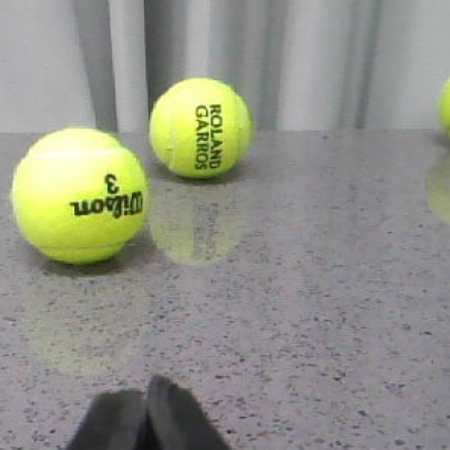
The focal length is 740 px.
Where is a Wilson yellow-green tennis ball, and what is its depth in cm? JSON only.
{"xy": [78, 194], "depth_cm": 34.6}
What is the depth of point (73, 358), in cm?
29.9
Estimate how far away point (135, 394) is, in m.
0.118
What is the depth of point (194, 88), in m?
0.491
